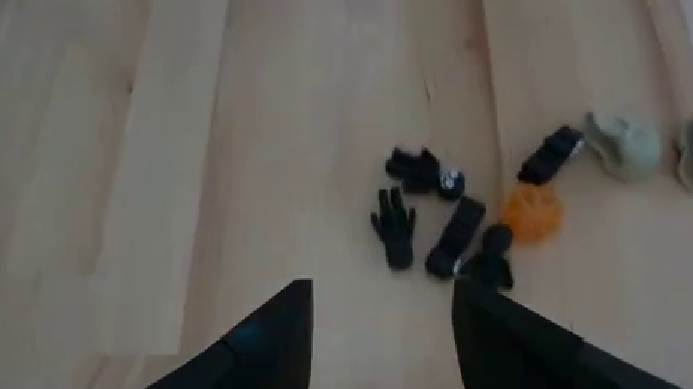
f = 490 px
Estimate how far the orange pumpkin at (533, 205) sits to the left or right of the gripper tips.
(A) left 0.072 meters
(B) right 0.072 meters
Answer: B
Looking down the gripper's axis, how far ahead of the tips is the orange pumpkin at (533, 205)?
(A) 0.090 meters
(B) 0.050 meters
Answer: A
